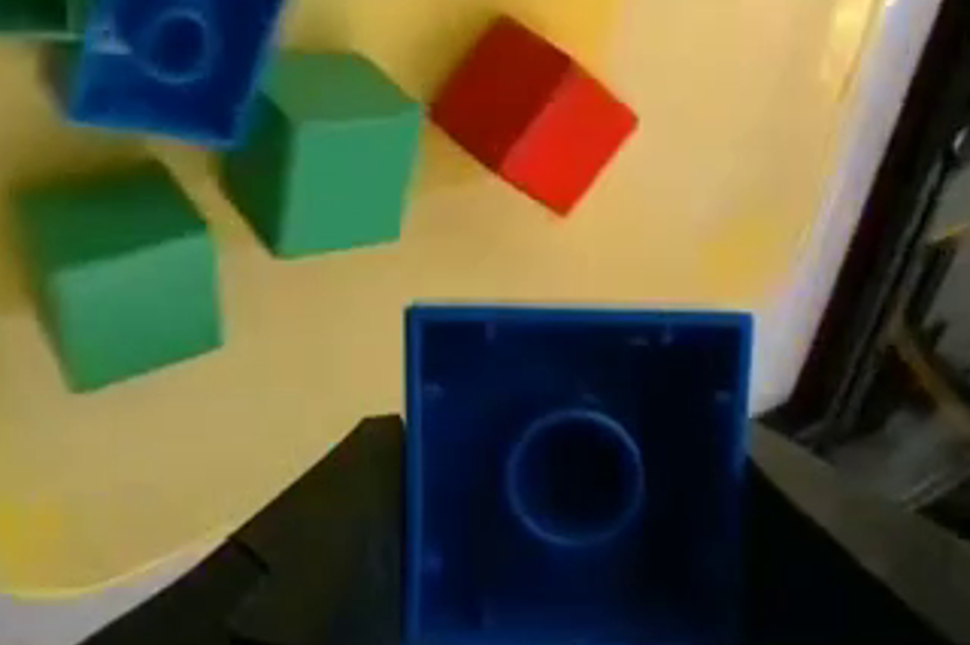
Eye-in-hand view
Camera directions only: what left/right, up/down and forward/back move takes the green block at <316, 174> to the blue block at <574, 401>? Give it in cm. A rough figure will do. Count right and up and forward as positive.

[4, -3, -10]

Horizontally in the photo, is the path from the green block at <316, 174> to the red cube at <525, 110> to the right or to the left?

right

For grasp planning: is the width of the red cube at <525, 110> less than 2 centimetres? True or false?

false

